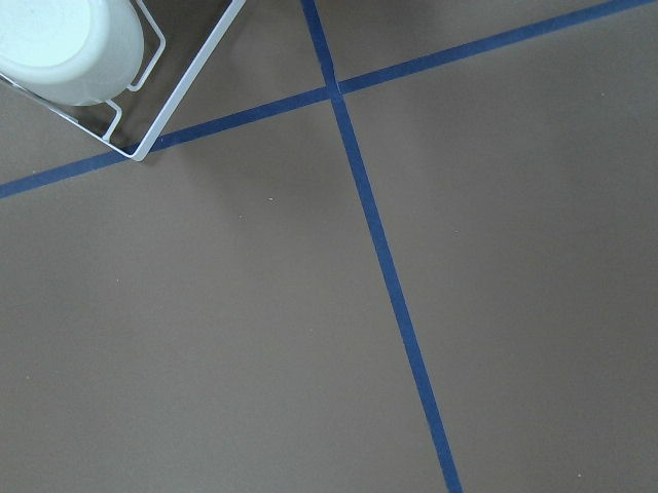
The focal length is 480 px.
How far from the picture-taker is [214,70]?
1.152ft

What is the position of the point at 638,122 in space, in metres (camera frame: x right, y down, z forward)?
(0.224, -0.092, 0.344)

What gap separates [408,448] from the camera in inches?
13.57

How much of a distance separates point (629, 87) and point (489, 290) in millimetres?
179

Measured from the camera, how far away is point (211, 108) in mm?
351

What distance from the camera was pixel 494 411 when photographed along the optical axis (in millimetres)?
344

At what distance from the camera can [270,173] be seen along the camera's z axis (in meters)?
0.349

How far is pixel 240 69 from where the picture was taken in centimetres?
35.1

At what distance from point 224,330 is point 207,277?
40mm

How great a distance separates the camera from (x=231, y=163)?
350 millimetres

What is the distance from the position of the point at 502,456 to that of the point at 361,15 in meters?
0.336

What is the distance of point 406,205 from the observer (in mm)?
347

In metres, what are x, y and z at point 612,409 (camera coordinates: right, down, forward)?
(0.203, 0.115, 0.342)

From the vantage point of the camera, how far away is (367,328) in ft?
1.136

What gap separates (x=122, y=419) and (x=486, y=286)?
282 millimetres

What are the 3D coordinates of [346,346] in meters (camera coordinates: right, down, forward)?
(0.013, 0.071, 0.347)

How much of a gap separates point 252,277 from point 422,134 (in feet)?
0.531

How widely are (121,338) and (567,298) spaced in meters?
0.324
